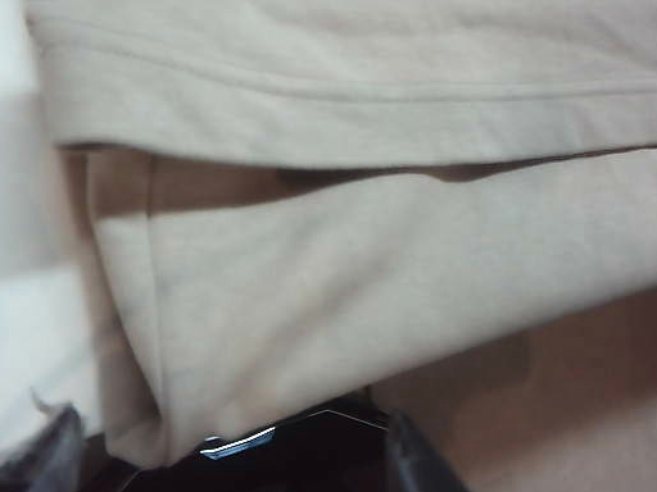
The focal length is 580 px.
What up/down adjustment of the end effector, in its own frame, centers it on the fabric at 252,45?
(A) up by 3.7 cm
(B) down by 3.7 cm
(A) up by 3.7 cm
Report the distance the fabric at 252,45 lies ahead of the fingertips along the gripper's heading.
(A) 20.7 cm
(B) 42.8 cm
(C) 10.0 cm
(C) 10.0 cm
